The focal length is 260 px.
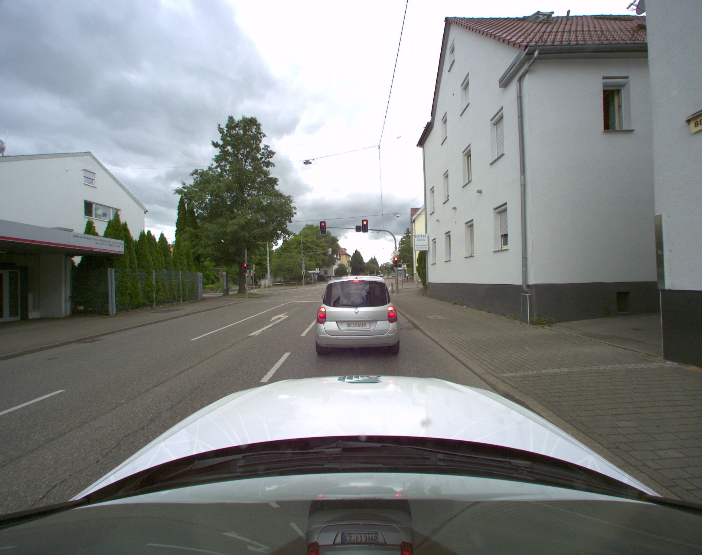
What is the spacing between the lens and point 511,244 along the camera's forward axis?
7.86 meters

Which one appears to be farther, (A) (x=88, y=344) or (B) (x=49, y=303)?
(B) (x=49, y=303)

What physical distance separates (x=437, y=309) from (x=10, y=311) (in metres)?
17.6

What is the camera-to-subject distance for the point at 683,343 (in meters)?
3.74

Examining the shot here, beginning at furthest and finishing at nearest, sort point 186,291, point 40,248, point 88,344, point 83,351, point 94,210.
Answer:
point 94,210, point 186,291, point 40,248, point 88,344, point 83,351

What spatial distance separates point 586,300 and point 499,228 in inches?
126

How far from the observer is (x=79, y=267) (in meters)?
12.5

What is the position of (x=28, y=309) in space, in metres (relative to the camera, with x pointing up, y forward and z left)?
(-1.43, 11.38, 14.18)

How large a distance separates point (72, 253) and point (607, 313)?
64.8 feet

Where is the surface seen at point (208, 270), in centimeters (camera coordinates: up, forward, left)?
(91, 4531, 2548)

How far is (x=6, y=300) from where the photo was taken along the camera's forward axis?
10752mm

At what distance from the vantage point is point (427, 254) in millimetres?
16457

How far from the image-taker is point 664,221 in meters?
3.94

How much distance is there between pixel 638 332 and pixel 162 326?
13773 millimetres

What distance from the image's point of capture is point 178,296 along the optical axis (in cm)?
1674

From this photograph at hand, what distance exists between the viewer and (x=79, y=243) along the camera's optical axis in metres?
10.2

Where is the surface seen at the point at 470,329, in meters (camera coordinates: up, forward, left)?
(-1.38, 6.88, -3.01)

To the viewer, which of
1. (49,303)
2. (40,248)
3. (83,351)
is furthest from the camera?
(49,303)

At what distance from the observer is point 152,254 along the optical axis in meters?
14.8

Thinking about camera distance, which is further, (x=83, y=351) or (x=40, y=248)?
(x=40, y=248)

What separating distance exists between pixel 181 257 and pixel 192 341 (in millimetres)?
13216

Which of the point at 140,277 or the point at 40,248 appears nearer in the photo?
the point at 40,248

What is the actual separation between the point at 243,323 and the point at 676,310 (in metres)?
10.4
